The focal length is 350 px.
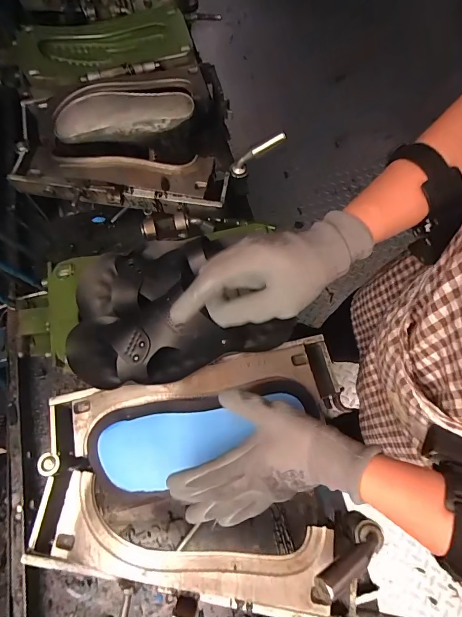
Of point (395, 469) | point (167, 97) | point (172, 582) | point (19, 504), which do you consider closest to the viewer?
point (395, 469)

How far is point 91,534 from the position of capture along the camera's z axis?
418 mm

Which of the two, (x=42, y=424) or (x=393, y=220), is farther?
(x=42, y=424)

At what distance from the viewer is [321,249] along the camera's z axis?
1.042 ft

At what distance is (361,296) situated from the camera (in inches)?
25.94

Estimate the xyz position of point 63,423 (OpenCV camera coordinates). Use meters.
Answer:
(-0.230, 0.157, 0.477)

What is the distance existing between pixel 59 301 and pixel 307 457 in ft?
1.333

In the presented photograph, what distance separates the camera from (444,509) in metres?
0.285

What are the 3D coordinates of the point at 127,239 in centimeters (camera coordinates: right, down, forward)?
(-22.5, -14.9, 75.2)

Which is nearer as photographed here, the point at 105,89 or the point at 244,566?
the point at 244,566

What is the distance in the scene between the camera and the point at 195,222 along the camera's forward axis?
57.1 cm

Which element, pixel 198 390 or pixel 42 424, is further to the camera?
pixel 42 424

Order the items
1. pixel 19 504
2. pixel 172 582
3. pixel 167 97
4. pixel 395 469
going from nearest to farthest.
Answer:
1. pixel 395 469
2. pixel 172 582
3. pixel 19 504
4. pixel 167 97

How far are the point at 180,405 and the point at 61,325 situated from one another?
8.30 inches

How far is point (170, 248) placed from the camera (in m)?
0.533

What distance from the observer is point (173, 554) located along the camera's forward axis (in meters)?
0.404

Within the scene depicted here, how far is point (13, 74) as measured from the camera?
0.720 m

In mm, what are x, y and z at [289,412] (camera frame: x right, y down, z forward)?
(60, 107, 356)

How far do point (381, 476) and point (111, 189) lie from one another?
56.9 cm

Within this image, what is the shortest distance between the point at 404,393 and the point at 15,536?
63.3cm

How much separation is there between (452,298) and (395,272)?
0.921 feet

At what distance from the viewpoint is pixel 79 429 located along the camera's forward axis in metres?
0.469

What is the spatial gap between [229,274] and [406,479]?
238 mm
